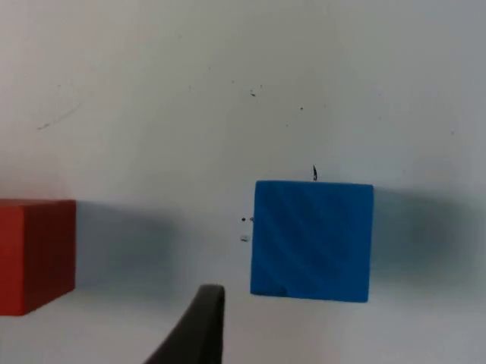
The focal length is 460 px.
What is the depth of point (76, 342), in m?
0.256
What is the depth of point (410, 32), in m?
0.235
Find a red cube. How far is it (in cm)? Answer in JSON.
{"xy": [33, 255], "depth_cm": 21.5}
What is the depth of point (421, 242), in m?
0.235
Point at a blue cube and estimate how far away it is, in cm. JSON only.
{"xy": [313, 240], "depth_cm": 19.0}
